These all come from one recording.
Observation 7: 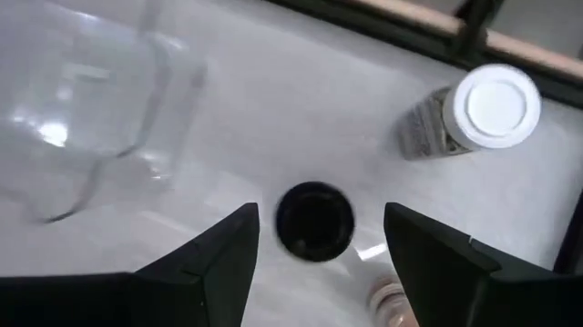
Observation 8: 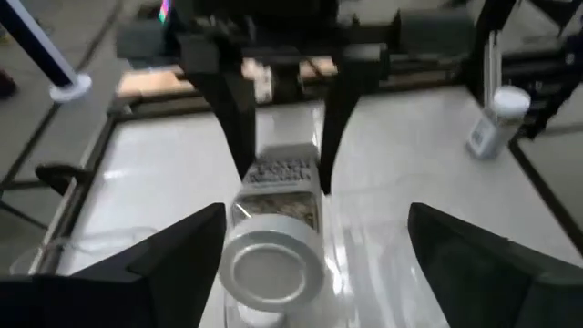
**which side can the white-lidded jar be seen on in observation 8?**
right

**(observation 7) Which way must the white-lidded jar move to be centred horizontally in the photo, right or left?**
left

